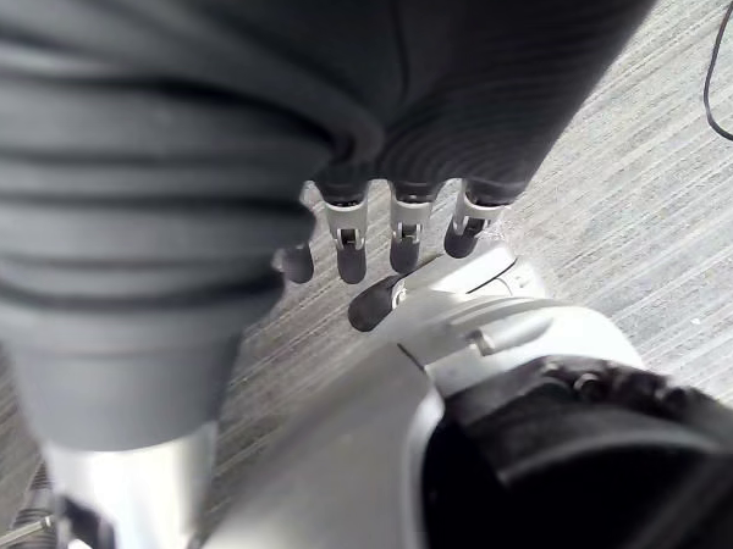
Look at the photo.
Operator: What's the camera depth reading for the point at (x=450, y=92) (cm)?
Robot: 7.1 centimeters.
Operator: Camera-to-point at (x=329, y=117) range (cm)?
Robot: 6.3 centimeters.
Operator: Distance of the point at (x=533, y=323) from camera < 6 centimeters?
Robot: No.
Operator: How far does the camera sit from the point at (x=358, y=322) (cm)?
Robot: 56.1 centimeters.
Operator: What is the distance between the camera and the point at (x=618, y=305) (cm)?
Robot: 52.0 centimeters.
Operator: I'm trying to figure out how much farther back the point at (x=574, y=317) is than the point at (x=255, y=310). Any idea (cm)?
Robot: 6.7 centimeters.
